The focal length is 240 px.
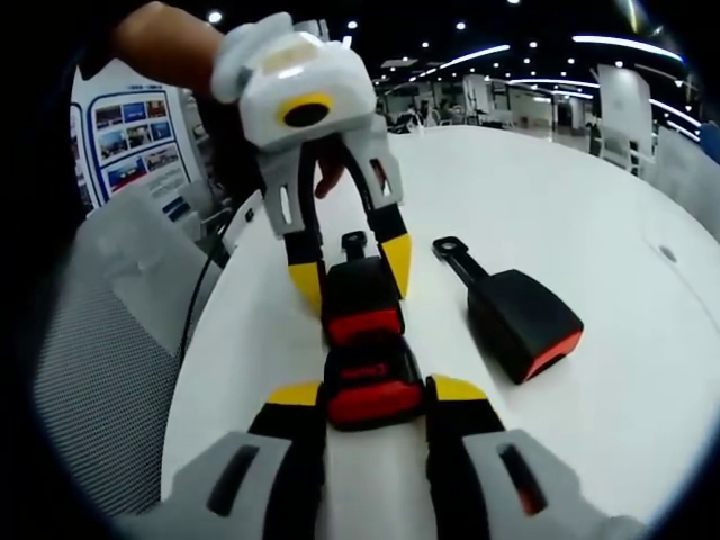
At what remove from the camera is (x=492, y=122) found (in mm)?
3817

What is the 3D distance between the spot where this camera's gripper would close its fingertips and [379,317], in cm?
3.8

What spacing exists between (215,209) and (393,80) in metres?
5.417

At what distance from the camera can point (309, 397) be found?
86 millimetres

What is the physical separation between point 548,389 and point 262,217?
483mm

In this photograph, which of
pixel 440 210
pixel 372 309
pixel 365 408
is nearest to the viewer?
pixel 365 408

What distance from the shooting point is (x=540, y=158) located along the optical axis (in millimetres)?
470

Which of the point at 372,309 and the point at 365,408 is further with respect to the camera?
the point at 372,309

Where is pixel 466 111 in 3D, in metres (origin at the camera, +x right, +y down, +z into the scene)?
(2.111, -3.509, 3.893)

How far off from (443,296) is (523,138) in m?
1.036

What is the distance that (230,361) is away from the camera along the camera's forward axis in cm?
15.9

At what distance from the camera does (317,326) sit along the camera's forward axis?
0.572ft

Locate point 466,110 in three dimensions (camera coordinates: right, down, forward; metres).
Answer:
(2.114, -3.539, 3.886)

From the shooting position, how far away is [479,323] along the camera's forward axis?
0.459ft

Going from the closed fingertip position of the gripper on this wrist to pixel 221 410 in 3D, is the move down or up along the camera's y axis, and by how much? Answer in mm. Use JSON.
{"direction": "down", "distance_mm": 34}

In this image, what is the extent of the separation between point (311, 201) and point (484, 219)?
0.200m

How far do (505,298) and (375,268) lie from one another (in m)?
0.093

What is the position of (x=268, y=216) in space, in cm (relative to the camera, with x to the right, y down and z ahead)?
(-7.0, -4.1, 15.3)

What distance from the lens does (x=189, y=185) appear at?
138.5 centimetres

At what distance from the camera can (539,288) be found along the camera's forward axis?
0.396ft

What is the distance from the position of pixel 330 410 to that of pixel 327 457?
0.031 meters

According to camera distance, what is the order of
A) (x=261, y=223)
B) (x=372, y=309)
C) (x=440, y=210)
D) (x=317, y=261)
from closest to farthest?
(x=372, y=309), (x=317, y=261), (x=440, y=210), (x=261, y=223)

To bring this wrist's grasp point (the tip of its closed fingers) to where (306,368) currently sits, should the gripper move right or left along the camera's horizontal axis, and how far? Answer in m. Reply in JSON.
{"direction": "left", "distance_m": 0.045}

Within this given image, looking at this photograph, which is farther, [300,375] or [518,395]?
[300,375]

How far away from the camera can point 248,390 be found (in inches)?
5.34

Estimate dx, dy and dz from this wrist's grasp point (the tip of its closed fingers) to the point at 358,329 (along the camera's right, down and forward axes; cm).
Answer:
(-1.0, -3.0, 1.1)

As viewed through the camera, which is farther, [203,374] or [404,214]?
[404,214]
